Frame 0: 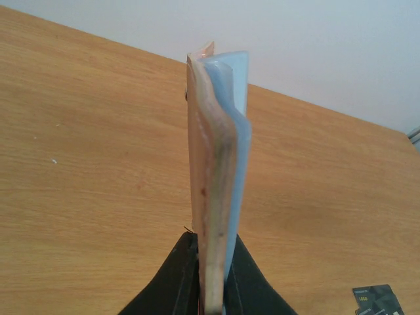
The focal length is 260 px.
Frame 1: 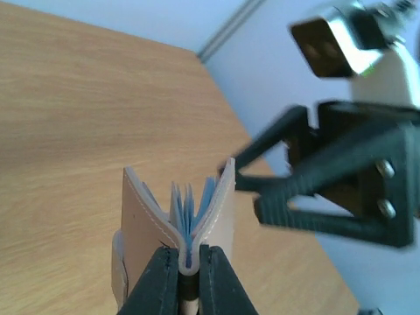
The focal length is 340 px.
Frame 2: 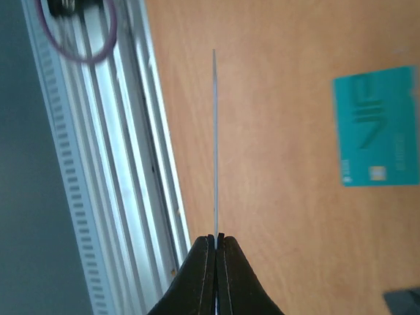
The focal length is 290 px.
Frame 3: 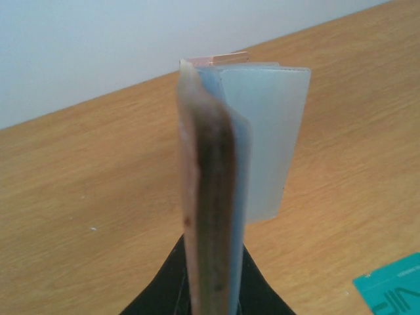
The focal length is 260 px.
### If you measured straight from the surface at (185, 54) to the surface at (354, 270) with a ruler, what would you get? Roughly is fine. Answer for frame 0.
51 cm

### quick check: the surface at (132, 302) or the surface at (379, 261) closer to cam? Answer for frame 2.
the surface at (379, 261)

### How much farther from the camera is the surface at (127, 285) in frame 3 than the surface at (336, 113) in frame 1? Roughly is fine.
8 cm

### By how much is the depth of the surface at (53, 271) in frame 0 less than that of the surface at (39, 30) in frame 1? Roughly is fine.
26 cm

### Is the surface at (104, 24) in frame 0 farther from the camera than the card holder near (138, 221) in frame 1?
yes

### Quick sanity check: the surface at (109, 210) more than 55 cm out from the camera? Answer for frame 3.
no

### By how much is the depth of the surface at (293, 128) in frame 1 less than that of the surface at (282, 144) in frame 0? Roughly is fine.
29 cm

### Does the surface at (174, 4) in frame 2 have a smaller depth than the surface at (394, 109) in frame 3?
yes

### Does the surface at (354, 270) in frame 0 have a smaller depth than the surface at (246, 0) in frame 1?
yes

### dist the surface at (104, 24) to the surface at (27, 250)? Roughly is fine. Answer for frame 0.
42 cm

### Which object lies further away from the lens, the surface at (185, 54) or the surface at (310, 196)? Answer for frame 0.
the surface at (185, 54)

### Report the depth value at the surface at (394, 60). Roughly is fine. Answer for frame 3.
49 cm

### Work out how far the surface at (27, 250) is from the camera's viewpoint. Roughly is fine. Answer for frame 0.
26 cm

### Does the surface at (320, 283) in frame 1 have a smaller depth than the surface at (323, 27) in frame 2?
no

